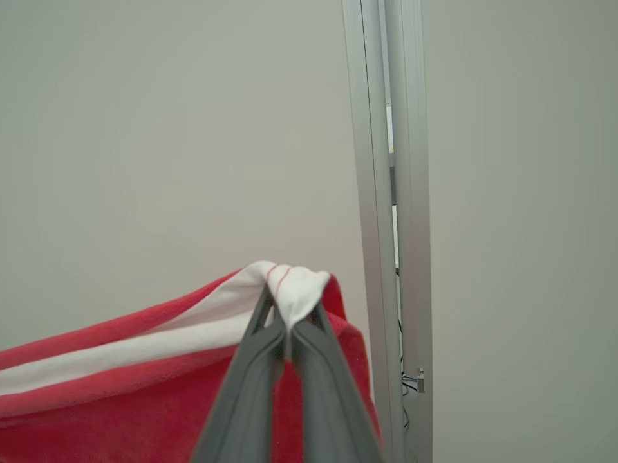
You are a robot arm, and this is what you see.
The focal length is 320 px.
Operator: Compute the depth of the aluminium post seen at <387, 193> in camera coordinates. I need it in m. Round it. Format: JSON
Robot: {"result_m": 0.37}
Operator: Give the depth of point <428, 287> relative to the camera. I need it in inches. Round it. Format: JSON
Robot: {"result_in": 15}
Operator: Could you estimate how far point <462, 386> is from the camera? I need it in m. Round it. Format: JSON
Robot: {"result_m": 0.37}
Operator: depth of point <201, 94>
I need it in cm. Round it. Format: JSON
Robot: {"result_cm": 42}
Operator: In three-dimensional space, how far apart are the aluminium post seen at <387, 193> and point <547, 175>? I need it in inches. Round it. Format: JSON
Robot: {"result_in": 6}
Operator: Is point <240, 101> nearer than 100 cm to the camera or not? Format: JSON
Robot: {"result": true}
